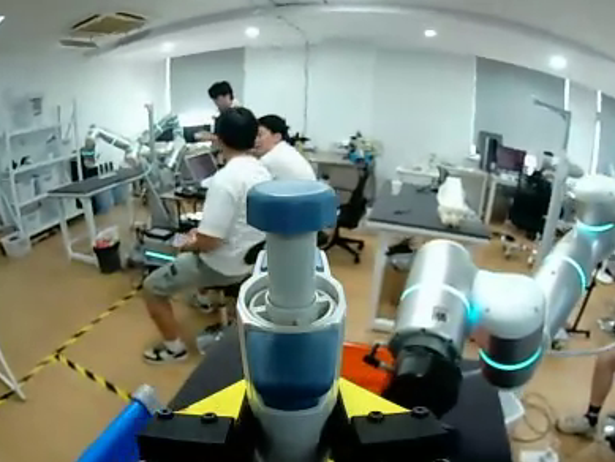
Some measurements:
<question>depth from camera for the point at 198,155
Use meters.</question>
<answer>2.56</answer>
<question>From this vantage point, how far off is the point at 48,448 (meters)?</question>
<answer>0.95</answer>
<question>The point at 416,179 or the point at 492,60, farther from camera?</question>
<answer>point at 492,60</answer>
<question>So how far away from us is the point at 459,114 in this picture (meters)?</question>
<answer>4.59</answer>
